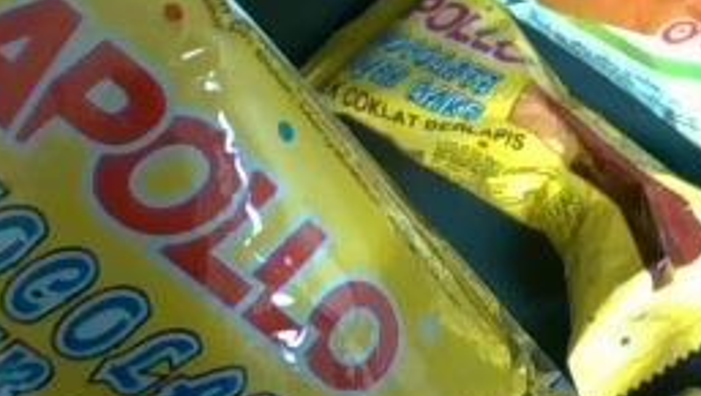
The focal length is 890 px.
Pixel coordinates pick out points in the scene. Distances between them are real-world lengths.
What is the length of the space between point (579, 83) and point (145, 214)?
0.535ft

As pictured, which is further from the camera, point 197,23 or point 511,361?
point 511,361

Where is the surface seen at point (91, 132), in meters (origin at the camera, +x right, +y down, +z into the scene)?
(-0.017, -0.004, 0.058)

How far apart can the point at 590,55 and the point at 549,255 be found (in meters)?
0.05

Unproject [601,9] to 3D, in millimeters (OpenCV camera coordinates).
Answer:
(52, -39, 183)

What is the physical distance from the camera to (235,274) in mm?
65

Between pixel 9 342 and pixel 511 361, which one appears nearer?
pixel 9 342

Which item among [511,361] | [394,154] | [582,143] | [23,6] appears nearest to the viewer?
[23,6]

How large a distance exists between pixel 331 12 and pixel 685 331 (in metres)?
0.10

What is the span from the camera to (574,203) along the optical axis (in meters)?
0.17

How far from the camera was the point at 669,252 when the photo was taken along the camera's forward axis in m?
0.16

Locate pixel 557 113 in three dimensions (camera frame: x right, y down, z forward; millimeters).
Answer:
(40, -16, 168)

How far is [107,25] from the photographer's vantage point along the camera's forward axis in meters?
0.06

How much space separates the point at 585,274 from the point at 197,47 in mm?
125

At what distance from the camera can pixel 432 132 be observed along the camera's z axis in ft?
0.58

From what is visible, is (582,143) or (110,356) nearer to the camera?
(110,356)

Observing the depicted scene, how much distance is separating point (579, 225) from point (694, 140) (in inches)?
1.66

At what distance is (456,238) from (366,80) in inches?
1.81

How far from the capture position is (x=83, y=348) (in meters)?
0.06

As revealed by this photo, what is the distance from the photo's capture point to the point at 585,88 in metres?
0.21

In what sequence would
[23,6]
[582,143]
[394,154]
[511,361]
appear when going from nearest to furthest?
[23,6]
[511,361]
[582,143]
[394,154]

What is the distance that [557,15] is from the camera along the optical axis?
0.19 metres

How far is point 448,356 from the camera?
0.08 meters
